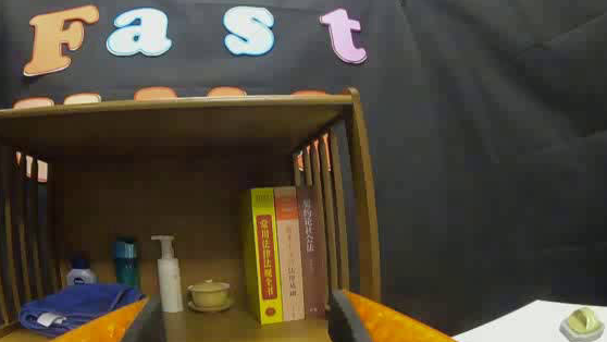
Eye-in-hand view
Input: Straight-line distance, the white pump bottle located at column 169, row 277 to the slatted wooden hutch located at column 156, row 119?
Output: About 46.3 centimeters apart.
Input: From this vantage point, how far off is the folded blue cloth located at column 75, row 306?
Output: It's about 52.7 centimeters away.
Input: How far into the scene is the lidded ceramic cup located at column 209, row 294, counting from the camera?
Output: Maybe 75.7 centimeters.
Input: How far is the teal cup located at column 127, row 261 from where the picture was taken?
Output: 74.1 centimeters.
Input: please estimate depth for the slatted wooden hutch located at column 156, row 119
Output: I'd estimate 51.0 centimeters.
